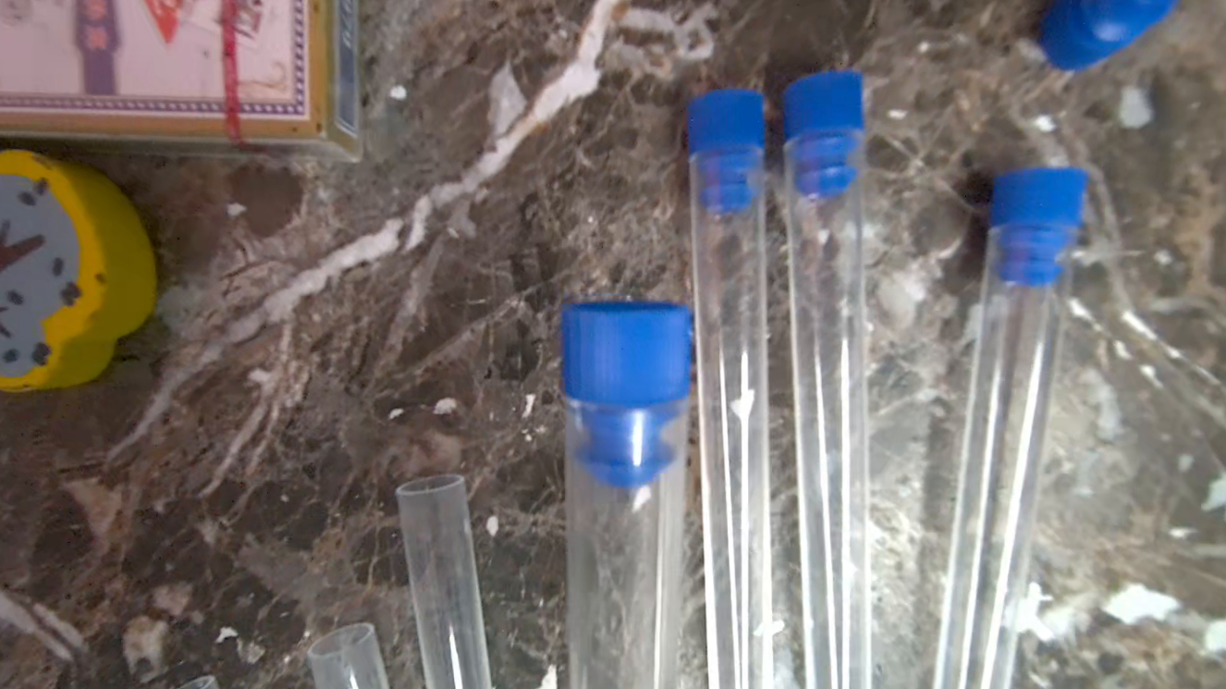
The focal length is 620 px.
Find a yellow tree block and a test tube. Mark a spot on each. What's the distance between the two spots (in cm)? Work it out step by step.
Yellow tree block: at (23, 285), depth ≈ 13.6 cm
Test tube: at (1034, 219), depth ≈ 12.2 cm
Gap in the image plane ≈ 21.1 cm
Depth gap = 13.6 − 12.2 = 1.4 cm
Total distance = √(gap in the image plane² + depth gap²) = √(21.1² + 1.4²) = 21.1 cm
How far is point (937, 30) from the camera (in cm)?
13.1
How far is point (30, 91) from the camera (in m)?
0.127
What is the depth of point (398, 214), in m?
0.143
